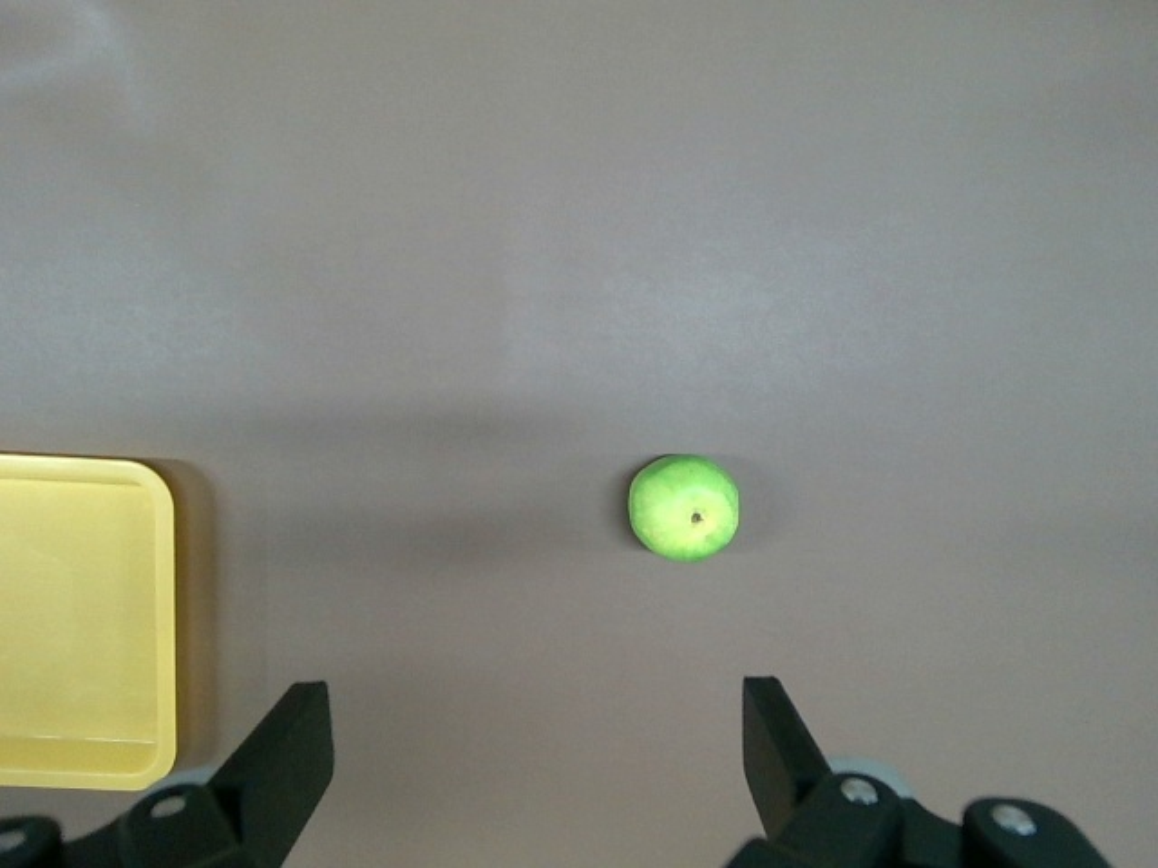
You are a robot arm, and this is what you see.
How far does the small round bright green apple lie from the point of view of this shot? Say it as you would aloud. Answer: nineteen inches
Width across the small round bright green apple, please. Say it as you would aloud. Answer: three inches
